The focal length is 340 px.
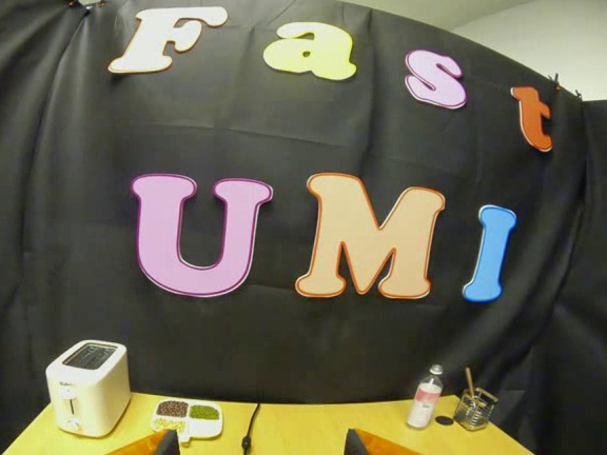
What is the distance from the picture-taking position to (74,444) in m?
0.386

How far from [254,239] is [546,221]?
2.757 ft

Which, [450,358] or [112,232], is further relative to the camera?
[450,358]

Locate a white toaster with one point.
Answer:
(86, 386)

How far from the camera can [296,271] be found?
2.254 ft

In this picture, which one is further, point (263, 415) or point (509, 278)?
point (509, 278)

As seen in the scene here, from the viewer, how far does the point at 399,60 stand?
0.767 metres

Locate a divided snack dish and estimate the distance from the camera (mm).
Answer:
[188, 415], 577 mm

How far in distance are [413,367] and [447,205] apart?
0.456m

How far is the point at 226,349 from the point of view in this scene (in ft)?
2.170

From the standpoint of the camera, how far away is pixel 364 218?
2.343 ft

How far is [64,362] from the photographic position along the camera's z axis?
0.453 metres

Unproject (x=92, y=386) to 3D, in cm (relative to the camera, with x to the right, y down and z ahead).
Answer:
(-35.5, 29.0, 42.5)

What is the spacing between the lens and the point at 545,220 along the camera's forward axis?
821 millimetres

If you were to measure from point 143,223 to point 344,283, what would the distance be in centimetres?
44.4

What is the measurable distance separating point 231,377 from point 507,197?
875 mm

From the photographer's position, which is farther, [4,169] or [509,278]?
[509,278]

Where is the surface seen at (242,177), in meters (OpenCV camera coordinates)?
(-0.118, -0.116, 0.664)

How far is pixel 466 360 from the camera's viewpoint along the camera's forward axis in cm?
77.6
